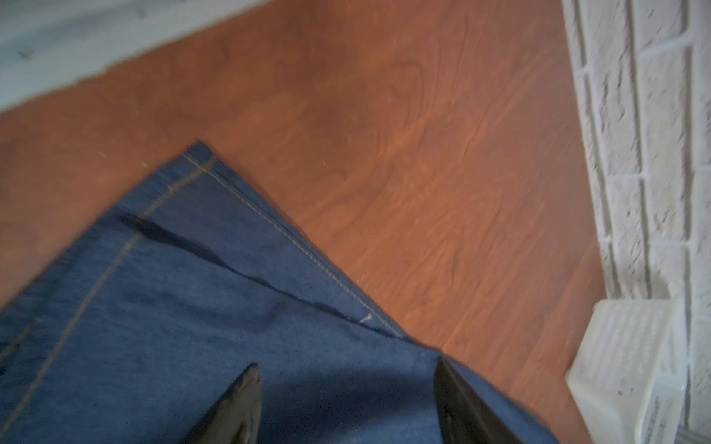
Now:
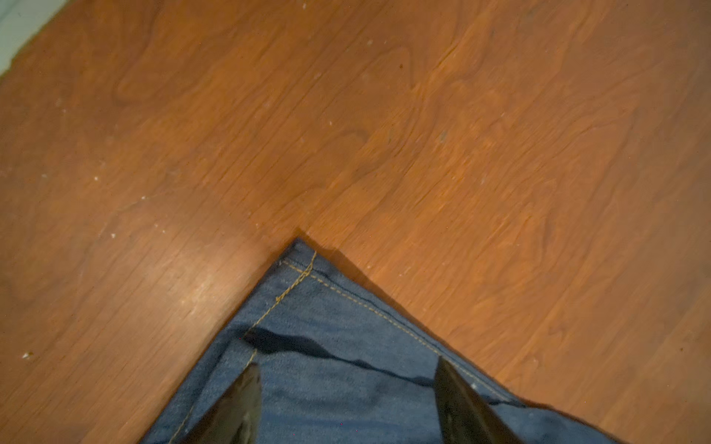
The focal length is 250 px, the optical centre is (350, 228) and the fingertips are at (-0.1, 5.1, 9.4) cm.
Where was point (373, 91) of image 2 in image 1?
[353, 148]
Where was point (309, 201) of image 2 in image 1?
[301, 213]
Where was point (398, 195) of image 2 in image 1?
[362, 220]
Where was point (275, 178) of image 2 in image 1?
[280, 192]
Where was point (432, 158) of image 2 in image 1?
[386, 199]
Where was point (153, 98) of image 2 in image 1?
[205, 118]
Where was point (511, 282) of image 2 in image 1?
[431, 298]
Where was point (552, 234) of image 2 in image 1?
[457, 266]
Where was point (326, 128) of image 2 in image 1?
[320, 165]
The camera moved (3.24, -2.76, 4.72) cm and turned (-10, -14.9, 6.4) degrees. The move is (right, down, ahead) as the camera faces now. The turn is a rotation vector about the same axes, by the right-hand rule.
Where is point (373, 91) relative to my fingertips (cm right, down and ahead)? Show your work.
Same point in image 1: (353, 148)
Lens distortion: small
Without the rotation = (353, 148) rotated by (10, 14.9, -6.4) degrees = (410, 89)
Shift in x = 410 - 373 = 37 px
Pixels from centre = 410 - 350 = 60 px
Depth = (focal length * move right - pixels from centre * move ahead) / shift = (250 * 3.24 - 60 * 4.72) / 37 = (810 - 283.2) / 37 = 526.8 / 37 = 14.2 cm
Right of the camera ≈ 1.3 cm
Down from the camera ≈ -7.3 cm
Offset = (right, down, depth) - fingertips = (1.3, -7.3, 14.2) - (-0.1, 5.1, 9.4) = (1.4, -12.4, 4.8) cm
Between the fingers? no
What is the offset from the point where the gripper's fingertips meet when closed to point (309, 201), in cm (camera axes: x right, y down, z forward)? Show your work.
Same point in image 1: (301, 213)
Lens distortion: small
Without the rotation = (301, 213) rotated by (10, 14.9, -6.4) degrees = (362, 171)
Shift in x = 362 - 309 = 53 px
Pixels from centre = 362 - 350 = 12 px
Depth = (focal length * move right - pixels from centre * move ahead) / shift = (250 * 3.24 - 12 * 4.72) / 53 = (810 - 56.64) / 53 = 753.36 / 53 = 14.2 cm
Right of the camera = (x - centre x) * depth / focal length = (309 - 350) * 14.2 / 250 = -2.3 cm
Down from the camera = (y - centre y) * depth / focal length = (201 - 228) * 14.2 / 250 = -1.5 cm
Offset = (right, down, depth) - fingertips = (-2.3, -1.5, 14.2) - (-0.1, 5.1, 9.4) = (-2.2, -6.6, 4.8) cm
Between the fingers? no
